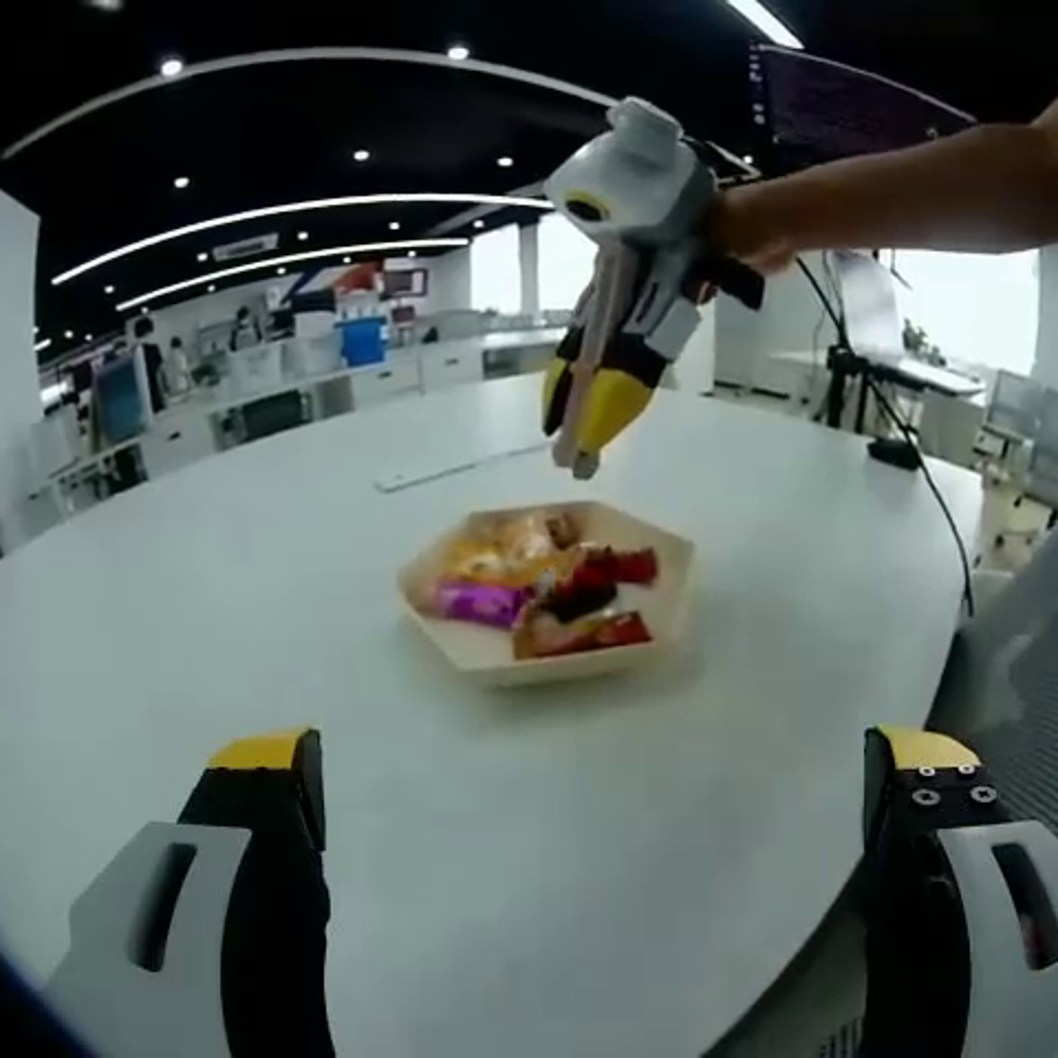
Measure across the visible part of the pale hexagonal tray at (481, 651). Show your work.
Physical span ≈ 20.5 cm
Edges: (406, 608), (689, 577)
Apparent span = √((689 − 406)² + (608 − 577)²) = 285 px
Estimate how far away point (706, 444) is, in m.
0.678
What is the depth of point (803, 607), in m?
0.320
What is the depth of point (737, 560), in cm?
38.4
